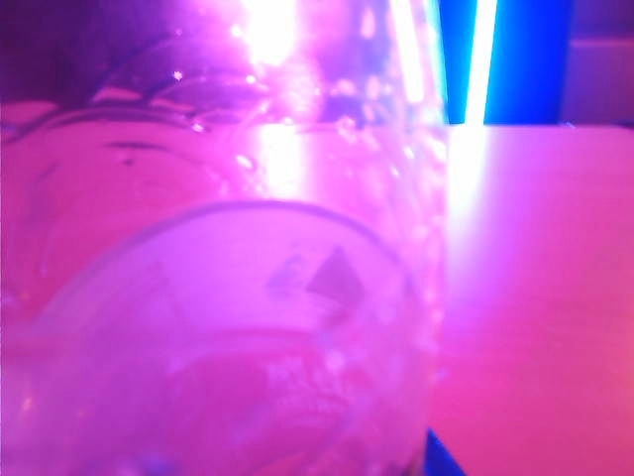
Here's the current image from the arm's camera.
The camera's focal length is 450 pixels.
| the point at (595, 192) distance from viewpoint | 486 mm |
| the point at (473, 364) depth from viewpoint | 279 mm |
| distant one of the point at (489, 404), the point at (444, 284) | the point at (444, 284) |
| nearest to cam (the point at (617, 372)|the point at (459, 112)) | the point at (617, 372) |
